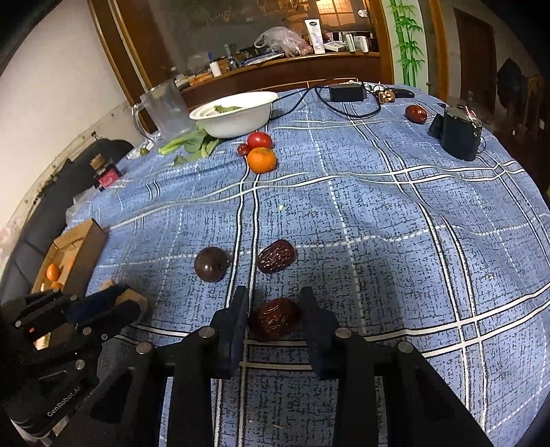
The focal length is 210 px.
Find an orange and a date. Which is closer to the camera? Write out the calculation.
Orange: at (262, 160), depth ≈ 21.7 cm
Date: at (279, 255), depth ≈ 13.9 cm
Compare the depths: 13.9 < 21.7
Closer: date
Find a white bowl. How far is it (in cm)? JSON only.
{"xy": [241, 121], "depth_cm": 28.3}
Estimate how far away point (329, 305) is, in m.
0.121
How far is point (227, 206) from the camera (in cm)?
20.5
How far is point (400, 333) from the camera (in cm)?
9.6
